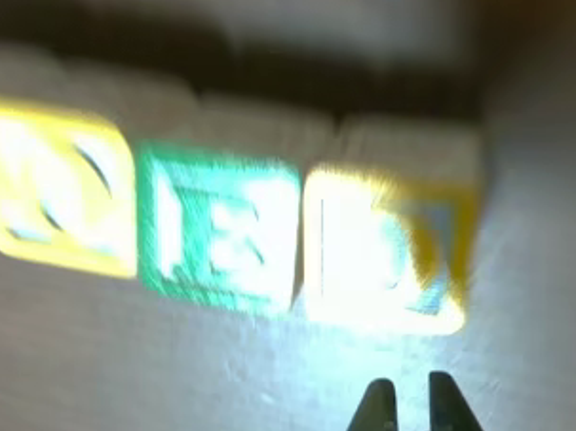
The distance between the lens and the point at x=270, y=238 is 110 millimetres.
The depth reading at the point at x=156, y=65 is 135 millimetres.
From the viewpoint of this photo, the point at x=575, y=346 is 135 millimetres away.
